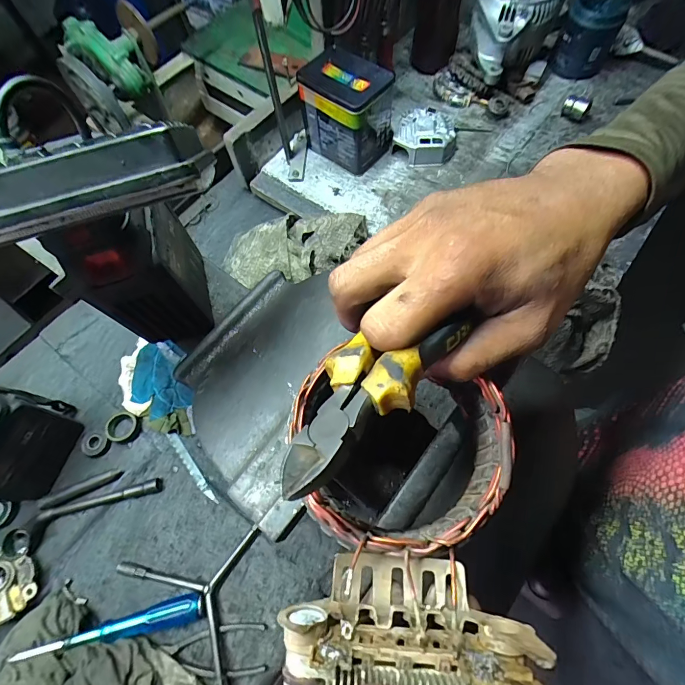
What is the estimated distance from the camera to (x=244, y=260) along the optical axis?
1.815 feet

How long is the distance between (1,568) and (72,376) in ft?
0.826

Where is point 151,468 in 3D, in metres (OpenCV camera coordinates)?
(-0.261, 0.172, 0.520)

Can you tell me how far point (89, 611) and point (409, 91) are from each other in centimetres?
96.9

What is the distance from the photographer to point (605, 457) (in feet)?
1.178

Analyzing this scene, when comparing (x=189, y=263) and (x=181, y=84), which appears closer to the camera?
(x=189, y=263)

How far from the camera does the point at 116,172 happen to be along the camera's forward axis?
0.171 metres

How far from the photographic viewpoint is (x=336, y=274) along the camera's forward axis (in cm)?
18.9

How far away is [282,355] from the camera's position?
290 mm

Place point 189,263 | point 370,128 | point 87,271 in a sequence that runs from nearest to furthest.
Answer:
1. point 87,271
2. point 189,263
3. point 370,128

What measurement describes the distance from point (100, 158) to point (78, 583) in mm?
532

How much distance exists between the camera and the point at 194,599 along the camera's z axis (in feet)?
1.434

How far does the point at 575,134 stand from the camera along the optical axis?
677 mm

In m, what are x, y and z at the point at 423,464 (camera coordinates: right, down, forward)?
(0.050, 0.076, 0.238)

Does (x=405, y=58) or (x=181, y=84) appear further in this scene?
(x=181, y=84)

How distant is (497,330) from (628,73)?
864 mm

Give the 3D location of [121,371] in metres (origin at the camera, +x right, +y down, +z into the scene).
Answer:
(-0.330, 0.043, 0.570)

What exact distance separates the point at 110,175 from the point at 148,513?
466 millimetres

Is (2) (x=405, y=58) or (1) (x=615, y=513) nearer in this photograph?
(1) (x=615, y=513)

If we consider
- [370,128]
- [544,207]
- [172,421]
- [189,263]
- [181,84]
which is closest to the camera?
[544,207]

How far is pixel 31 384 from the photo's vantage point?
561 mm

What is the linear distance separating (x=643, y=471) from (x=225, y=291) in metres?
0.430

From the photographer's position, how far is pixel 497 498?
0.174 m
